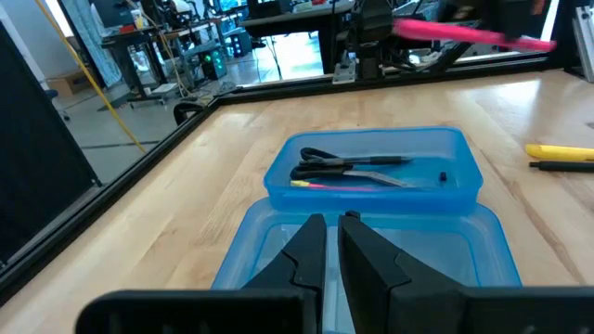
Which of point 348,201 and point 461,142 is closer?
point 348,201

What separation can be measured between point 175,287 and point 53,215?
2.37 m

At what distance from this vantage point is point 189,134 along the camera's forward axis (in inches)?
24.08

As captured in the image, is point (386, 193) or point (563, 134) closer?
point (386, 193)

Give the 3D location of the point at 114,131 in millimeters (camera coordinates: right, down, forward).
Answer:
(-2159, -456, 3486)

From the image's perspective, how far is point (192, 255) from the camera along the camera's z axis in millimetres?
306

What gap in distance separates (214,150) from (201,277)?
0.938 feet

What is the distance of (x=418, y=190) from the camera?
27.7 centimetres

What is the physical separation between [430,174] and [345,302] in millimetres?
195

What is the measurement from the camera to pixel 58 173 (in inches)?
82.55

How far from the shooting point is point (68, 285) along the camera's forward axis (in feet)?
0.98

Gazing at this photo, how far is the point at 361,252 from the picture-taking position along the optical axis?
0.250 ft

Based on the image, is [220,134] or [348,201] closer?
[348,201]

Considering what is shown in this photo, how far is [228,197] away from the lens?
39.0 centimetres

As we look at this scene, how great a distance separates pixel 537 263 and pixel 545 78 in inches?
19.26

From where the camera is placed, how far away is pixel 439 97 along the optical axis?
1.840ft

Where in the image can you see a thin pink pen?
(327,186)

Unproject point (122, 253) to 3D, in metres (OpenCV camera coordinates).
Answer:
(-0.194, 0.092, 0.327)
